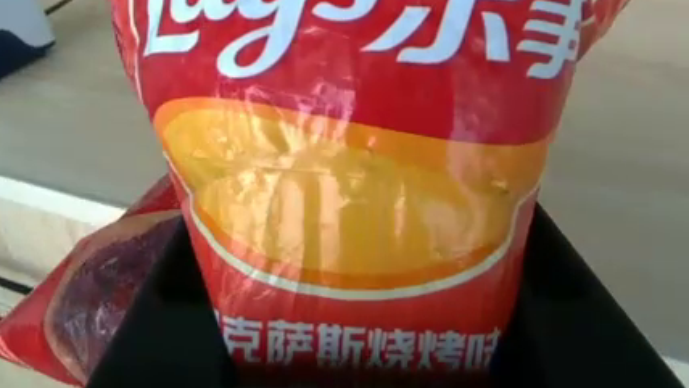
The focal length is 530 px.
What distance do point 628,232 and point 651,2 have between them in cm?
26.6

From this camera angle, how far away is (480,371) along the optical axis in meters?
0.076

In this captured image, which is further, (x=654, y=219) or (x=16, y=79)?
(x=16, y=79)

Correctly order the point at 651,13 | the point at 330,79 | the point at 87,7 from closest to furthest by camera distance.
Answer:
the point at 330,79, the point at 651,13, the point at 87,7

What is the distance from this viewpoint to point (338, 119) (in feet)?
0.199

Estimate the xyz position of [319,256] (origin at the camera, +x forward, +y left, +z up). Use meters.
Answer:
(0.066, 0.003, -0.008)

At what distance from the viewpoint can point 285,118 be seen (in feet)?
0.201

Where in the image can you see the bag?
[348, 82]

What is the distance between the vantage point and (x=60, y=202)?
273mm

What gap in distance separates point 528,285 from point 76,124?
31.4 cm

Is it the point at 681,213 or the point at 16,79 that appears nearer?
the point at 681,213

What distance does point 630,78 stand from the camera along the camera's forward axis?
1.039 feet

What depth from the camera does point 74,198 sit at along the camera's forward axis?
265 mm

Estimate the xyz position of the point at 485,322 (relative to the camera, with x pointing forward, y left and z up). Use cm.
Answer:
(7.3, -1.9, -1.7)

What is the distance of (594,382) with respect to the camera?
6.8 centimetres

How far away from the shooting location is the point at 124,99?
0.342m

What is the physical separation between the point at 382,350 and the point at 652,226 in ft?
0.638

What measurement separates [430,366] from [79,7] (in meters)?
0.550
